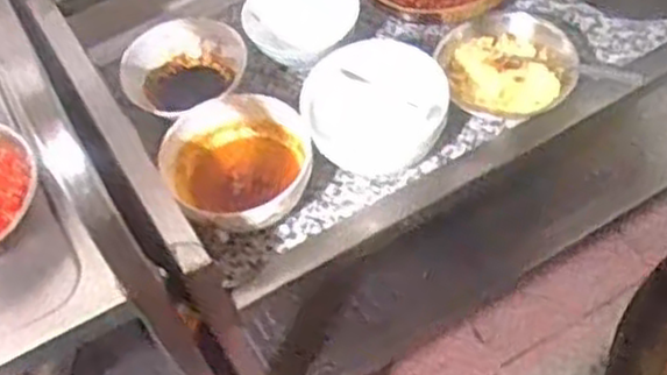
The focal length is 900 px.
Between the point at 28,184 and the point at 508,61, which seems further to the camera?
the point at 508,61

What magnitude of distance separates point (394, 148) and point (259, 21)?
22.2 cm

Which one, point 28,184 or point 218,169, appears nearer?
point 28,184

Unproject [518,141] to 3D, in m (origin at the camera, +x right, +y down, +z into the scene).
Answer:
(0.198, -0.049, 0.948)

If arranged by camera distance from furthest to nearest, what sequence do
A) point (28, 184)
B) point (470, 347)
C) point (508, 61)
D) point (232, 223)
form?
point (470, 347)
point (508, 61)
point (232, 223)
point (28, 184)

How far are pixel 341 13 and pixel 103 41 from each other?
0.916ft

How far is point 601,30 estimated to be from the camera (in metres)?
0.993

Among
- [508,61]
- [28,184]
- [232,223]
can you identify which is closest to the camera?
[28,184]

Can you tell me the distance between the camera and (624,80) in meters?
0.906

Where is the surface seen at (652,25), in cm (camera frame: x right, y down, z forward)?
(36.1, -18.4, 99.7)

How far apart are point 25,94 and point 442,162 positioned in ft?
1.402

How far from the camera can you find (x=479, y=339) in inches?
55.66

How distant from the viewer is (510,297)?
55.41 inches

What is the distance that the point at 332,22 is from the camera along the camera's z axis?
1.020m

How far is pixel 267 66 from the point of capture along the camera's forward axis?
3.333ft

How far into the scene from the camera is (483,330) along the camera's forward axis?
141.0 cm

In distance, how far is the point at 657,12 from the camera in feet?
3.326

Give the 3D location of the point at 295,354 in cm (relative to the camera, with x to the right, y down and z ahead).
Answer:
(-5.1, 22.2, 119.0)

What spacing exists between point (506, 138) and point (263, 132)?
25.6 cm

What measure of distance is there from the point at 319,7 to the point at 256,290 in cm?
34.2

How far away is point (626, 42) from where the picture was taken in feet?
3.194

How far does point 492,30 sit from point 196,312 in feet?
1.435

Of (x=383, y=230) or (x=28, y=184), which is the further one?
(x=383, y=230)
